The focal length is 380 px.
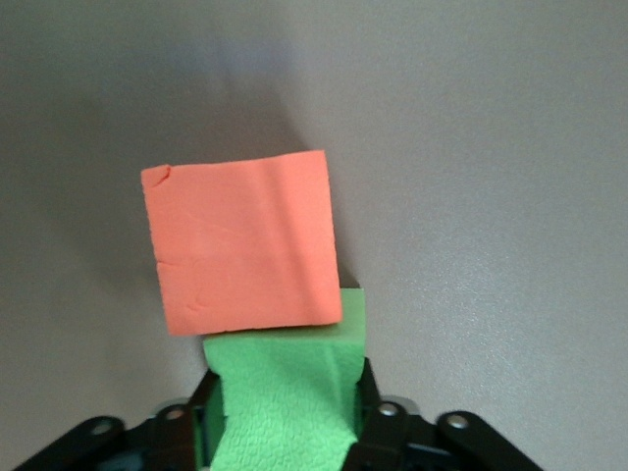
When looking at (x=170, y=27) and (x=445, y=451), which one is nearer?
(x=445, y=451)

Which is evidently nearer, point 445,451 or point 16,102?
point 445,451

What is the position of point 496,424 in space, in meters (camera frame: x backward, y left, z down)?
(-0.196, -0.094, 0.098)

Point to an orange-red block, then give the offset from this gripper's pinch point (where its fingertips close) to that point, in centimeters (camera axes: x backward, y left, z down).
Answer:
(245, 245), offset (3.7, 1.3, -5.7)

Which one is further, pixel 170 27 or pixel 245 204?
pixel 170 27

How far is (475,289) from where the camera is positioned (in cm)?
18.7

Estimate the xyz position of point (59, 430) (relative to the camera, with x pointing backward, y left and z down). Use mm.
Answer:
(-207, 142, 107)

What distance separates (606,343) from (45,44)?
31.0 centimetres

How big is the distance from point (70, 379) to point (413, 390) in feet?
0.603

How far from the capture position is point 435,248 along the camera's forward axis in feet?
0.606

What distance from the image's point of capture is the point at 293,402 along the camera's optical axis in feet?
0.426

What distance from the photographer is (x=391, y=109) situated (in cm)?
17.7

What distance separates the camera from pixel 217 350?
13.2 cm

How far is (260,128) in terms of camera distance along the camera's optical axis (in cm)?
18.1

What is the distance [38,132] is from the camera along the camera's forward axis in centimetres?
18.6

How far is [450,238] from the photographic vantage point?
184 mm

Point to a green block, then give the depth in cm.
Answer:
[287,388], 13.0 cm

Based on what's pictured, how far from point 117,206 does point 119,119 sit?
0.140 feet

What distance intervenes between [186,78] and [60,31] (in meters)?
0.064
